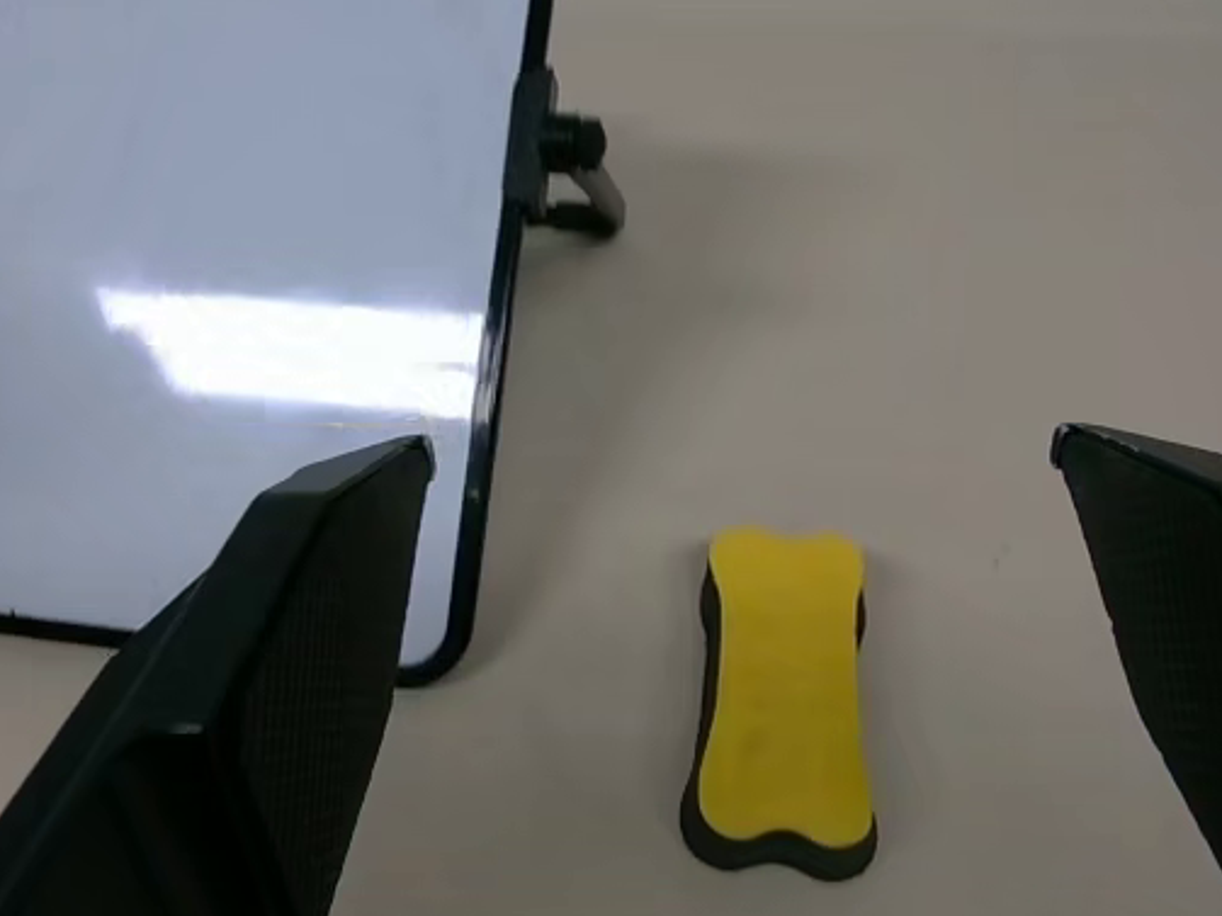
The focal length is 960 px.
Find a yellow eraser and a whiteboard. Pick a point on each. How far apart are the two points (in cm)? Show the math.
Yellow eraser: at (781, 778), depth: about 19.0 cm
Whiteboard: at (197, 78), depth: about 23.8 cm
Gap across the image: about 20.8 cm
Depth gap = 23.8 - 19.0 = 4.8 cm
Distance = sqrt(gap across the image^2 + depth gap^2) = sqrt(20.8^2 + 4.8^2) = 21.3 cm
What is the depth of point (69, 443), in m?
0.225
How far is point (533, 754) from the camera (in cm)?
20.6
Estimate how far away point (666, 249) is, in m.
0.331
